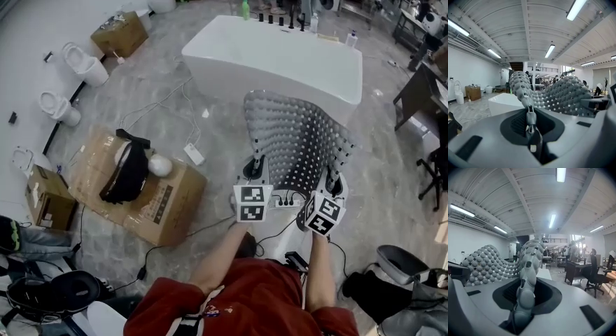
(1) Could you check if the spot at [499, 245] is closer to the camera than 240 cm?
Solution: nope
(2) whats closer to the camera the spot at [485, 231] or the spot at [499, 245]
Reply in plain English.
Solution: The spot at [485, 231] is nearer.
(3) how far away is the spot at [554, 229] from the camera in this shot
I need it in centimetres. Round it. Reply in plain English.
Solution: Around 358 cm.
